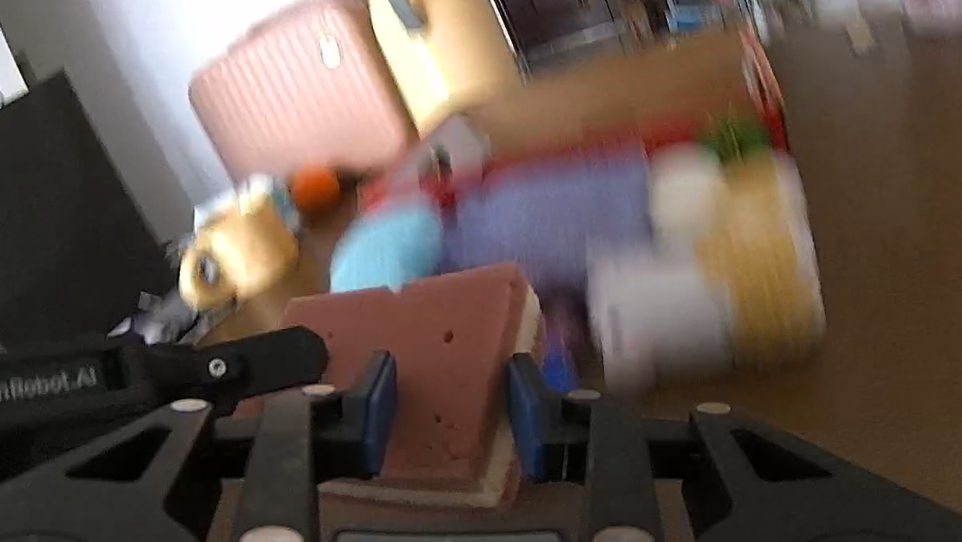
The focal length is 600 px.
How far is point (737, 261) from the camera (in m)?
0.24
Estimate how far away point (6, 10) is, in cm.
354.1
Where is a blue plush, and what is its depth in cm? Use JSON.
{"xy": [392, 246], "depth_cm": 36.2}
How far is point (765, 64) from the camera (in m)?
0.39
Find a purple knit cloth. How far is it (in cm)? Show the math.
Location: (536, 217)
Opposite edges: (445, 244), (648, 217)
Apparent size = √((648 - 445)² + (244 - 217)²) = 205 px
Physical size ≈ 12.7 cm
Distance = focal length × physical size / apparent size = 600 × 12.7 / 205 = 37.2 cm
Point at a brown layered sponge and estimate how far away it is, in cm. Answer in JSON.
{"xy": [437, 453], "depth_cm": 13.2}
